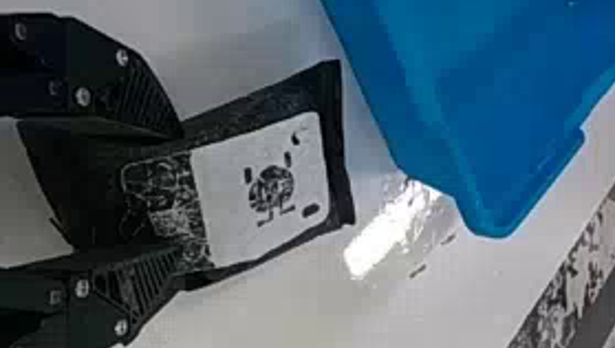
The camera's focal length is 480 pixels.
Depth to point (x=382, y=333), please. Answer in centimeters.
31.4 cm
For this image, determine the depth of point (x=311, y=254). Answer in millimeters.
275 mm
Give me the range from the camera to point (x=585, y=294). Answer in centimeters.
215.4 cm
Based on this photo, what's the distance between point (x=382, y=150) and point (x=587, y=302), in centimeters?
236.8 cm
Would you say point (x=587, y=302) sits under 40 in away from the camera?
no
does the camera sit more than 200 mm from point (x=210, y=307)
yes
